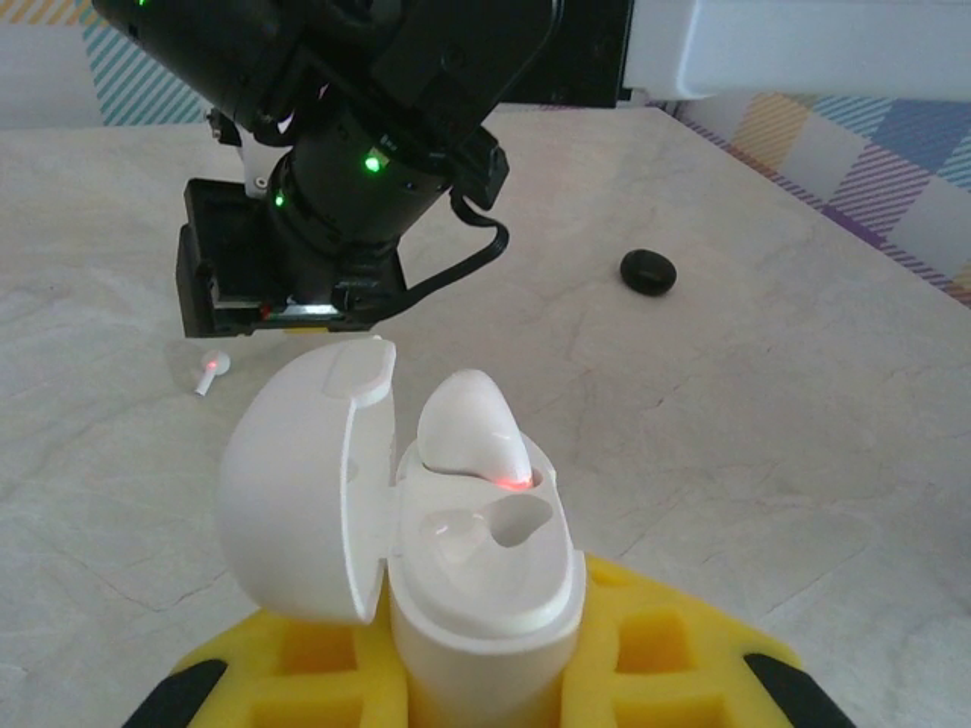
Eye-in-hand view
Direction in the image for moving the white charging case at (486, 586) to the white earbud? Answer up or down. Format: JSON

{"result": "up"}

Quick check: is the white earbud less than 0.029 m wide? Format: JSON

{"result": true}

